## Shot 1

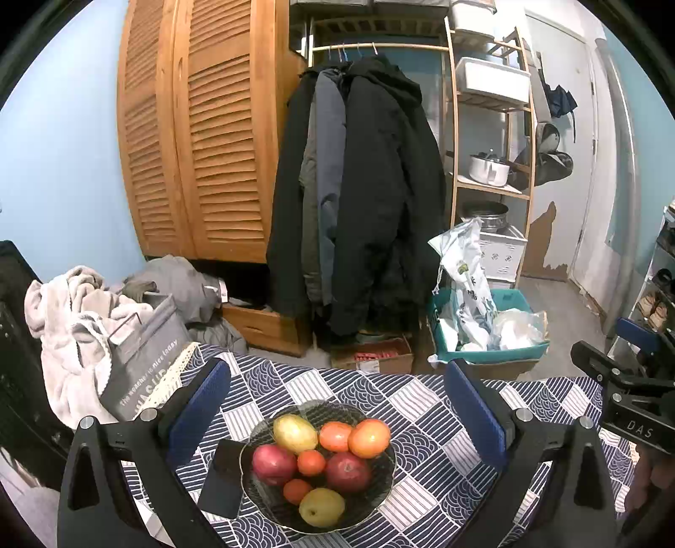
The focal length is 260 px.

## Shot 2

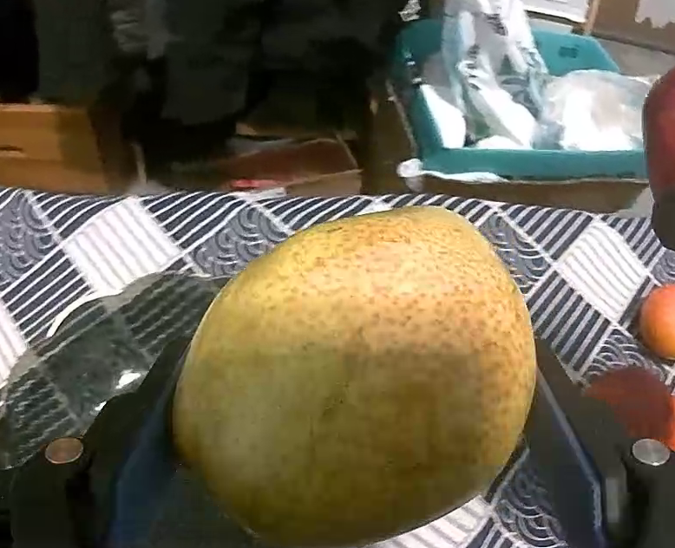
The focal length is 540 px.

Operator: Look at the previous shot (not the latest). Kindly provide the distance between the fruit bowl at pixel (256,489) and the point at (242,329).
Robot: 753 mm
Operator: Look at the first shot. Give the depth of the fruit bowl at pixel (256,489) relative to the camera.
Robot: 308 mm
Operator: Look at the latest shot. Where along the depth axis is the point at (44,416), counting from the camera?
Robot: 317 mm
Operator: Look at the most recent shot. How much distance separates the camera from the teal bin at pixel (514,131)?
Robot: 606 mm
